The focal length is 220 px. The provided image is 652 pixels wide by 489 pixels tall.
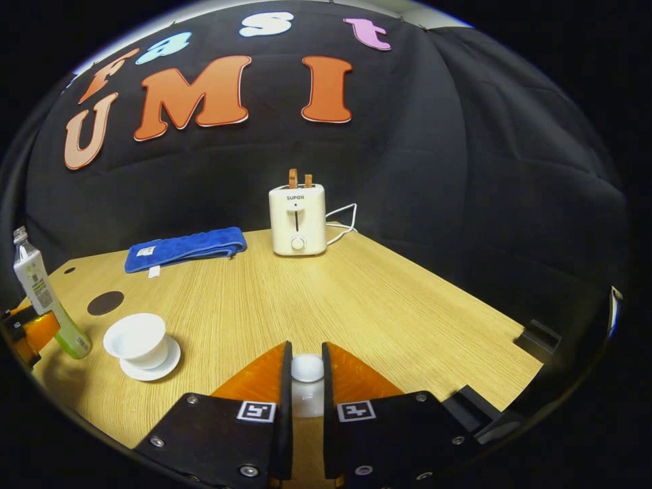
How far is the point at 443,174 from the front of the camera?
25.77 inches

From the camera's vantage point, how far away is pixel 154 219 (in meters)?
0.528

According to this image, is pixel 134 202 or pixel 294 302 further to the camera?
pixel 134 202

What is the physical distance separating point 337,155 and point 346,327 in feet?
2.073

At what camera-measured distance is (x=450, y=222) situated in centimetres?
68.8

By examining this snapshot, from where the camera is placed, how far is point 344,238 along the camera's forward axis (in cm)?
63.3

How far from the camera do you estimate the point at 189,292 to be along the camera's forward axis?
1.062 ft

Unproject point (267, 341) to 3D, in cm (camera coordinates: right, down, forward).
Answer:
(-6.7, 13.0, 22.6)

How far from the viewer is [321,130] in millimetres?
627

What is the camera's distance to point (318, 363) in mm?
114

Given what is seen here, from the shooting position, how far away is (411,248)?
78.2 centimetres

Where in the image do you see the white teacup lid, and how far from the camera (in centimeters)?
(307, 368), 10.9 centimeters

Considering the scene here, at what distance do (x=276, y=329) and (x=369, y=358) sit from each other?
12.3cm

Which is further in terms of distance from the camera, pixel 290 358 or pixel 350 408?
pixel 290 358

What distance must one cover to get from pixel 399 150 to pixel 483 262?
565mm

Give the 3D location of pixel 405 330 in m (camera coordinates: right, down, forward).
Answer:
(0.104, 0.122, 0.244)

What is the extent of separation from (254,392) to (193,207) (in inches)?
25.97

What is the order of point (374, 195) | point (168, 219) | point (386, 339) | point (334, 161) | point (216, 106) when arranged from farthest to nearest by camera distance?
point (374, 195) > point (334, 161) > point (168, 219) > point (216, 106) > point (386, 339)
